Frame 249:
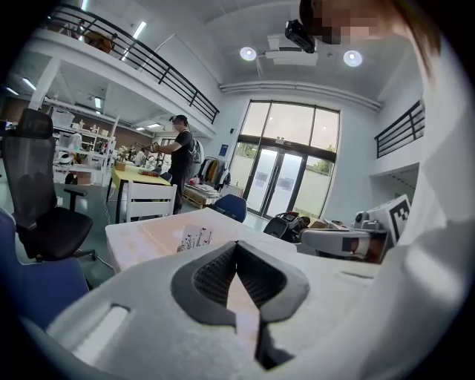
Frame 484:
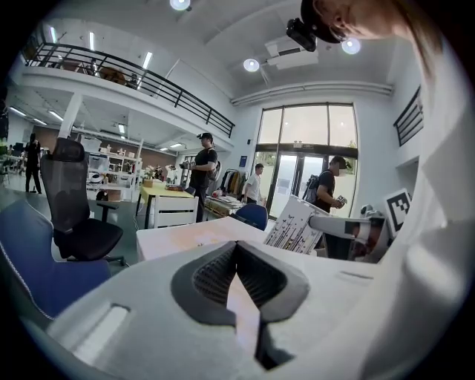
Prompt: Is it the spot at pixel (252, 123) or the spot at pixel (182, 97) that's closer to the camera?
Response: the spot at pixel (182, 97)

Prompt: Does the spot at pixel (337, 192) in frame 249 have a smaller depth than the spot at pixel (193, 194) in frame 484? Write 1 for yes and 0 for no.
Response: 0

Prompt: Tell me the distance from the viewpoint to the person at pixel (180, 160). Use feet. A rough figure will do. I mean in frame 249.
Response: about 5 feet

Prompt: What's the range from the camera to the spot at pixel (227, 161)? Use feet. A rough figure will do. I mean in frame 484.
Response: about 16 feet

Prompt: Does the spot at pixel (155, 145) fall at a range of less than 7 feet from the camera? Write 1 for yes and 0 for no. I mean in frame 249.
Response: 1

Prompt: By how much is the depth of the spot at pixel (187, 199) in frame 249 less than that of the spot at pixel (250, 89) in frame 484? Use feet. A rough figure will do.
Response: 3 feet

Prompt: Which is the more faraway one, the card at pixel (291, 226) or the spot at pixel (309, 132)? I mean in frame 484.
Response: the spot at pixel (309, 132)

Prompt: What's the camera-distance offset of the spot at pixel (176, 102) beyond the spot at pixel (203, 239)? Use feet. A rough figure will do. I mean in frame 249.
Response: about 7 feet

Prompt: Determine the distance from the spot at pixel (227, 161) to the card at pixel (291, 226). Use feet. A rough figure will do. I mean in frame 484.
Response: about 16 feet

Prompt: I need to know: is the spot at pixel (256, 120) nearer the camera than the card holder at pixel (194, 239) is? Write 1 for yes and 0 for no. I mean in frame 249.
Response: 0

